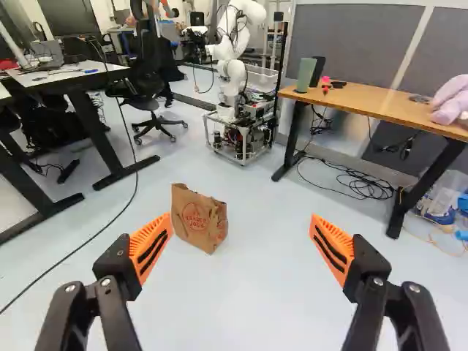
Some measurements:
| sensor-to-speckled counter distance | Not in the image |
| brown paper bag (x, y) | (199, 218) |
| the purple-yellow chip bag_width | Not in the image |
